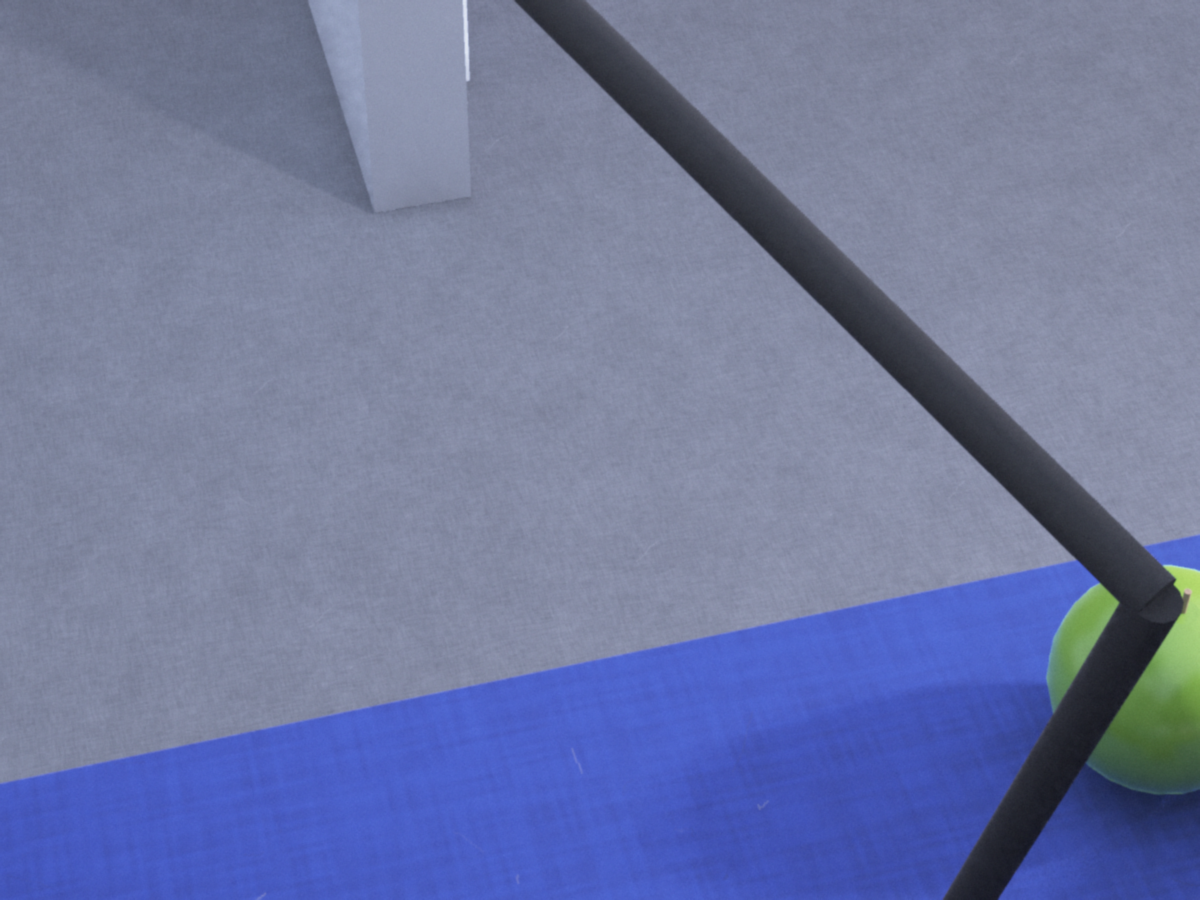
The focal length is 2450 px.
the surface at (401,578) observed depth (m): 2.12
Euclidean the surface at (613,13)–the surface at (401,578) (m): 0.83
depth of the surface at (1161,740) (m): 0.80
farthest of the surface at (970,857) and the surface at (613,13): surface at (613,13)
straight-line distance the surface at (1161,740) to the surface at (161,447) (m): 1.54
